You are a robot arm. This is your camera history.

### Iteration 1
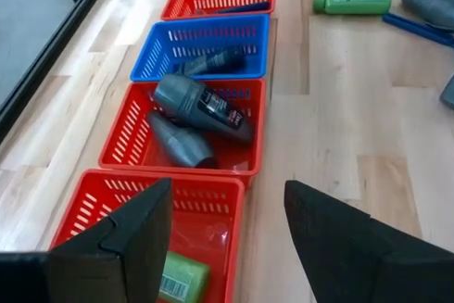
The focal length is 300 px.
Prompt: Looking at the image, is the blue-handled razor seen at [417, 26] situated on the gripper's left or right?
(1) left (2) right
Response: 2

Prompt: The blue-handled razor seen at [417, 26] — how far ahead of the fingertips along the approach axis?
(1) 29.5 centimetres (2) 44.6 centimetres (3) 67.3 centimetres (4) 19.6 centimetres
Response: 1


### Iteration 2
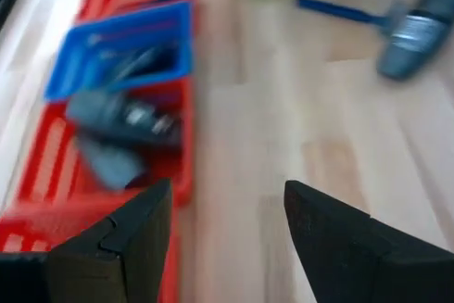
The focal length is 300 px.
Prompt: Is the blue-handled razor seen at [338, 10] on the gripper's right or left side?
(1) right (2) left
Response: 1

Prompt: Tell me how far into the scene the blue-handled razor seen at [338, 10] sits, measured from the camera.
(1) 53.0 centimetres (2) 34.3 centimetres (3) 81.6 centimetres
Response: 2

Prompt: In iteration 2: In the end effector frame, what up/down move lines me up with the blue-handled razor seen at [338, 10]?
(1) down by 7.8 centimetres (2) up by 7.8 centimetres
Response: 2

